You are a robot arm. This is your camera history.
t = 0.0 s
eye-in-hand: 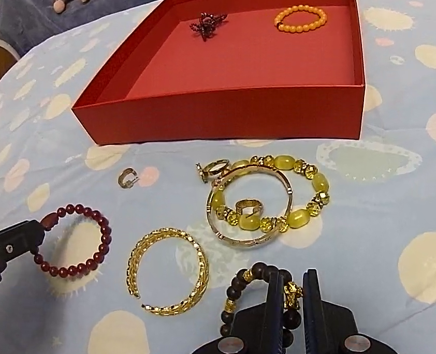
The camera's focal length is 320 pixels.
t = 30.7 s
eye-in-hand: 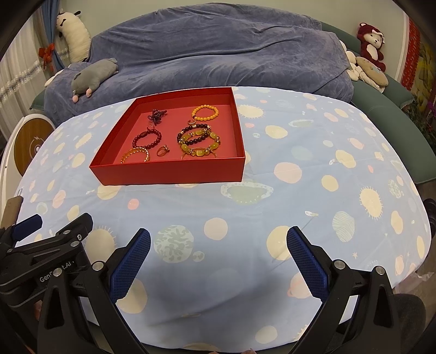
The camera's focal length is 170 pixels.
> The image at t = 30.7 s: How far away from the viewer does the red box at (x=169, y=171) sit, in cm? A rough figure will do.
22
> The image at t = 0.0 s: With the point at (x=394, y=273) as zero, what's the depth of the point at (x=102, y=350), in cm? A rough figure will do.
3
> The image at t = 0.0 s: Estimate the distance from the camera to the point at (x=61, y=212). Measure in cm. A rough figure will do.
25
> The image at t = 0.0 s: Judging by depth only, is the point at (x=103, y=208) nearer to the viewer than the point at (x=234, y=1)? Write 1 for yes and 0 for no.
1
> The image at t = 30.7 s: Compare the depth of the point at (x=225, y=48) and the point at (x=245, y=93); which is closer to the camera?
point at (x=245, y=93)
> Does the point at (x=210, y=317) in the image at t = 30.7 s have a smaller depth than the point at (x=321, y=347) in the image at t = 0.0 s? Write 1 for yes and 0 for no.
0
